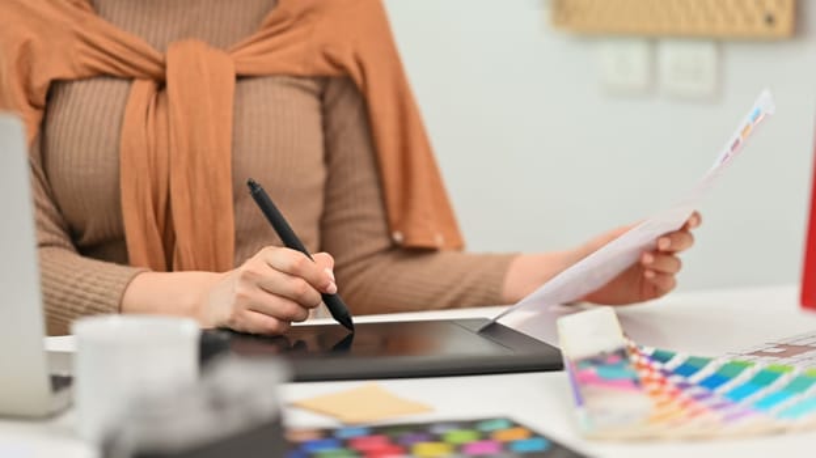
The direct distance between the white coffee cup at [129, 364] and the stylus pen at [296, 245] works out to 0.41 m.
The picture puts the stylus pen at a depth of 1.69 m.
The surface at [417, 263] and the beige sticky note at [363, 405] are 0.62 m apart.
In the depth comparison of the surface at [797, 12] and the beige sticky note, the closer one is the beige sticky note.
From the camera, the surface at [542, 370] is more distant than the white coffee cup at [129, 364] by 0.27 m.
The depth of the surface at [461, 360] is 1.55 m.
